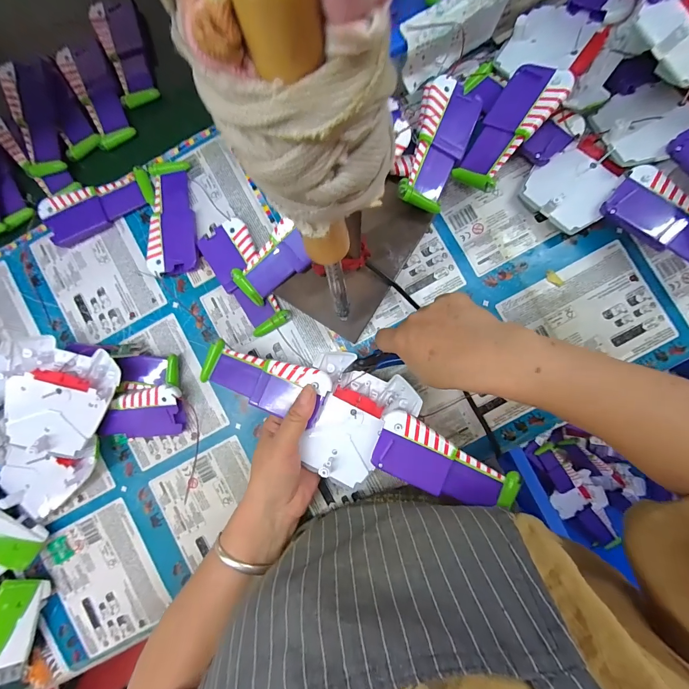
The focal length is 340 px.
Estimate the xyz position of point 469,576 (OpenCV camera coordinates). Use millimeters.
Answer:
(74, 137, 201)

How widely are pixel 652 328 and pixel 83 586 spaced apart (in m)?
0.64

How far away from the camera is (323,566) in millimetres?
241

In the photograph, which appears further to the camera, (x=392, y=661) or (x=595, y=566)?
(x=595, y=566)

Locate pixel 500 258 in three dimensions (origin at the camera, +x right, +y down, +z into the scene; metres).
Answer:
(0.157, -0.087, 0.340)

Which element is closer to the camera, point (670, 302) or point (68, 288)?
point (670, 302)

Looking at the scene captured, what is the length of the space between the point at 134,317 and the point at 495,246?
388mm

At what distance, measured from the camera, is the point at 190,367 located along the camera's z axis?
0.36 metres

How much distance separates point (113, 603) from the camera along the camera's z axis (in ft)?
1.18

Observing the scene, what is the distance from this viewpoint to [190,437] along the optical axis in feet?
1.18

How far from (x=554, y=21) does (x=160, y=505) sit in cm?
61.4

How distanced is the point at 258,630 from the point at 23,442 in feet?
0.97

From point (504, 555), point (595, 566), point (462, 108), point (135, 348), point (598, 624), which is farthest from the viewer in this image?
point (135, 348)

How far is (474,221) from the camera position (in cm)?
34.5

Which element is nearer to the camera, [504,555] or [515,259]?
[504,555]

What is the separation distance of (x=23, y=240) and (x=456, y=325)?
46.6 cm

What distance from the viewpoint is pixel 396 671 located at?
6.62 inches

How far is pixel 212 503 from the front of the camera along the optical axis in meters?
0.36

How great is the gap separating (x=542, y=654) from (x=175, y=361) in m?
0.36

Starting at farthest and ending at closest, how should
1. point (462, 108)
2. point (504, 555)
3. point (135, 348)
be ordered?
point (135, 348)
point (462, 108)
point (504, 555)

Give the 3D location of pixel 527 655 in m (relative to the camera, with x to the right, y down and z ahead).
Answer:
(0.088, 0.150, 0.163)

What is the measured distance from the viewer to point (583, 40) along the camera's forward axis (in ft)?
1.01

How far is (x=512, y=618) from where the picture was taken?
178 millimetres
